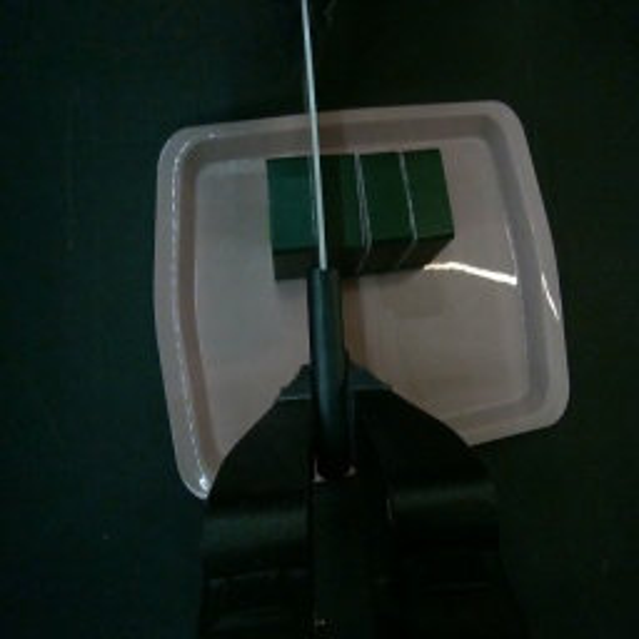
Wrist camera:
**Please identify which of the spot at pixel (285, 515) and the spot at pixel (560, 175) is nearest the camera.**
the spot at pixel (285, 515)

**Report the depth value at the spot at pixel (545, 373).**
18.5 cm

**Estimate depth: the spot at pixel (433, 388).**
18.3 cm

**What's the depth to the spot at pixel (540, 567)?**
18.3 cm

**Give me the depth of the spot at pixel (570, 193).**
20.6 cm

**Could you estimate how far the spot at pixel (492, 370) is from the camera?**
18.8 cm

